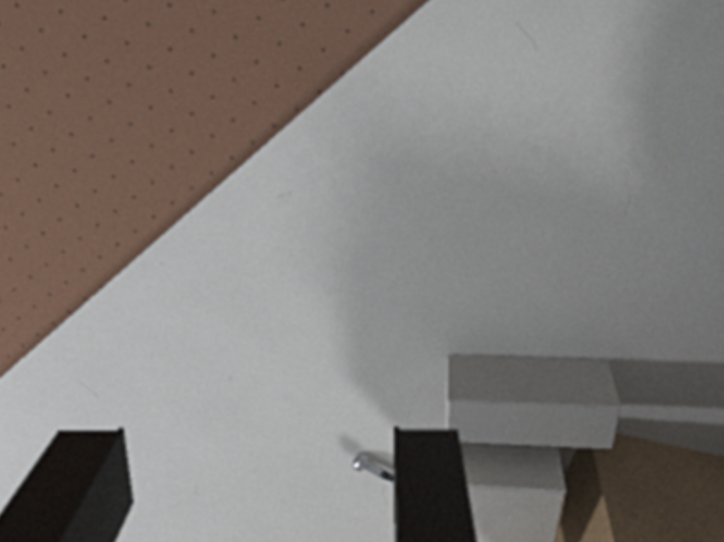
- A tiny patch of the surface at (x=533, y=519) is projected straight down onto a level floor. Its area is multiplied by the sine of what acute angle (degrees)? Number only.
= 90
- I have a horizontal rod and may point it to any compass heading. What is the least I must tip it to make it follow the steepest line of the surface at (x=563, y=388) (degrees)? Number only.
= 90
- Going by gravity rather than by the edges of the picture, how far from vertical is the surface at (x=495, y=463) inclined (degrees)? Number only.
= 0
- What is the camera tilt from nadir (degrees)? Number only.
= 33
